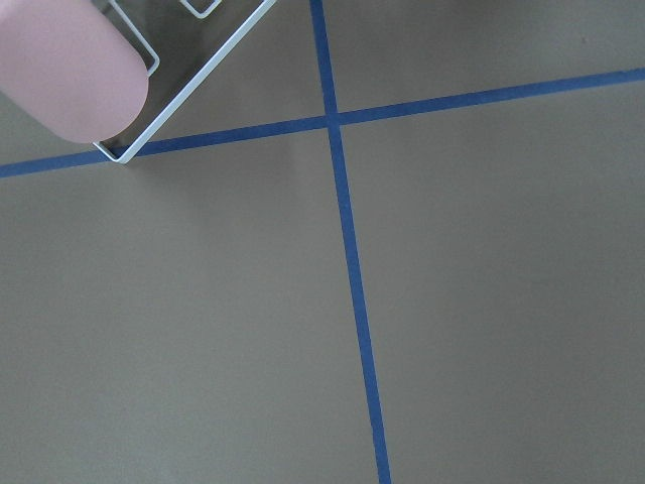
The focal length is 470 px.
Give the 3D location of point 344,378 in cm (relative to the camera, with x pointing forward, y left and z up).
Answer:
(38.6, -1.7, -11.0)

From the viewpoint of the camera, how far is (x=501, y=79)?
372 millimetres

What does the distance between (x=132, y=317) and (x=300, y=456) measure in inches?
7.09

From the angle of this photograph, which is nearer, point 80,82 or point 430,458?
point 80,82

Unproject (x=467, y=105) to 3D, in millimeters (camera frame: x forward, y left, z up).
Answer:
(374, -115, 111)

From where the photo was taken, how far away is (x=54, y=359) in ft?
1.269

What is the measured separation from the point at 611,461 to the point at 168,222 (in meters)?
0.415

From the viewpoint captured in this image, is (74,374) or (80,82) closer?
(80,82)

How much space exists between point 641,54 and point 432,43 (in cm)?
16.6

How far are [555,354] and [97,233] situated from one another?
0.387 m

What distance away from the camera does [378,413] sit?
0.387 m

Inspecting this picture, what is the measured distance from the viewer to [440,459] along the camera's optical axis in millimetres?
388

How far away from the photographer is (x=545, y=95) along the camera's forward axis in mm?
372

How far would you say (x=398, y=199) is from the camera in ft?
1.240

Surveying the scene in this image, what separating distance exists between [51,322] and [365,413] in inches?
10.59

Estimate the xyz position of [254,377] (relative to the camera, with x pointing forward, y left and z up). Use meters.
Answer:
(0.386, 0.056, -0.109)

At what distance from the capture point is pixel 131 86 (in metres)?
0.296

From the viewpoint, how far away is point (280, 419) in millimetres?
388

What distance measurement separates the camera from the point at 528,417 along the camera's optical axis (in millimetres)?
386

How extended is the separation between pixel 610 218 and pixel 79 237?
1.411ft
